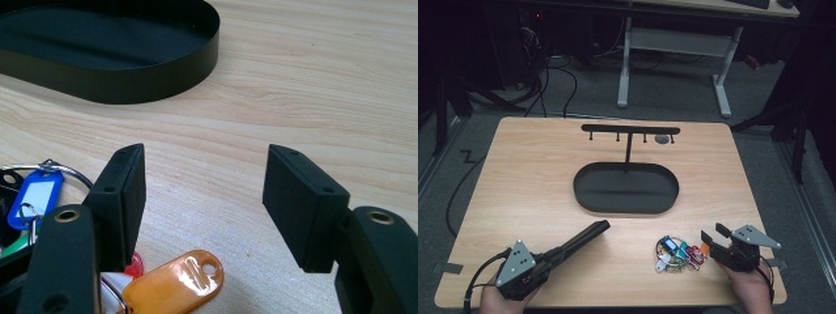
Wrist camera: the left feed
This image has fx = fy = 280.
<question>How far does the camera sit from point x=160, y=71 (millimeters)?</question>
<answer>200mm</answer>
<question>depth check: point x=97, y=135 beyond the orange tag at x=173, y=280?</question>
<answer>yes</answer>
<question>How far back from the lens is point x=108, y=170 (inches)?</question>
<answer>3.2in</answer>
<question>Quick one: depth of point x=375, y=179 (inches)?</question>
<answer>6.8in</answer>
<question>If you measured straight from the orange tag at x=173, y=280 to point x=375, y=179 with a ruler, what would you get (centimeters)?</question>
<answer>12.8cm</answer>
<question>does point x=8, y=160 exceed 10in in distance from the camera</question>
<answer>no</answer>
